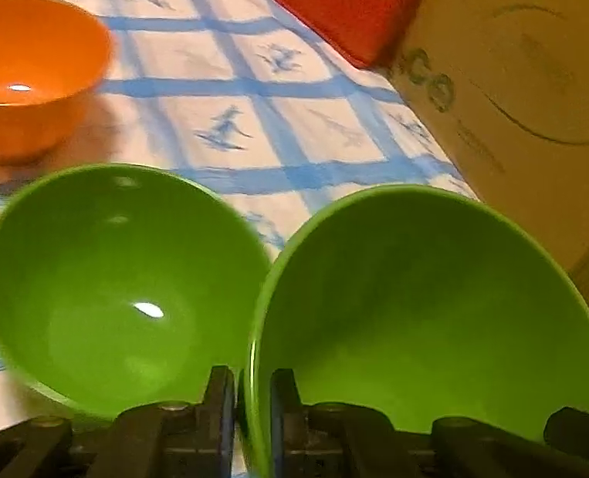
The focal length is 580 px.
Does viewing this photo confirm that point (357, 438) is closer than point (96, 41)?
Yes

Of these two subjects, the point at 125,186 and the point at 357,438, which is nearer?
the point at 357,438

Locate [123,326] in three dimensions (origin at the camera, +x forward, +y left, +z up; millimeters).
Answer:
(322, 99, -51)

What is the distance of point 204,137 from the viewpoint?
47.6cm

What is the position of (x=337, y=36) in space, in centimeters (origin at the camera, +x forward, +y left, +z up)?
(66.4, -5.4, 24.4)

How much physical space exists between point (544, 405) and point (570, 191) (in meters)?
0.310

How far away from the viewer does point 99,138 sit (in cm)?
43.1

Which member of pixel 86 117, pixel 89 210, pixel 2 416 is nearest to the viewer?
pixel 2 416

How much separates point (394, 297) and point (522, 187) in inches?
13.48

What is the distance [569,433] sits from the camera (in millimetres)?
183

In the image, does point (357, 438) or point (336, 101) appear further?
point (336, 101)

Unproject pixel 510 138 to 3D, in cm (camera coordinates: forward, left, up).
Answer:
(51.6, -20.7, 9.5)

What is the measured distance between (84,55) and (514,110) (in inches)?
15.06

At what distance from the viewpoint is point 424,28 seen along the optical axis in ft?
1.980

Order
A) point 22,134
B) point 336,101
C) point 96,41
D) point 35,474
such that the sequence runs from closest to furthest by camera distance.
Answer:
point 35,474 < point 22,134 < point 96,41 < point 336,101

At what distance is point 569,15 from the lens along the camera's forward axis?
0.432 metres

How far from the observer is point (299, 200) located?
0.465 meters

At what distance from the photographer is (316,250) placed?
19.0 cm

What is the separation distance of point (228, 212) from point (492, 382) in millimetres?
169

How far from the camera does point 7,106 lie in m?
0.309

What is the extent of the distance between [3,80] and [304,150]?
0.874 ft

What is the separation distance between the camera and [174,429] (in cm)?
10.0

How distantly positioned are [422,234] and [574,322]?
71 mm
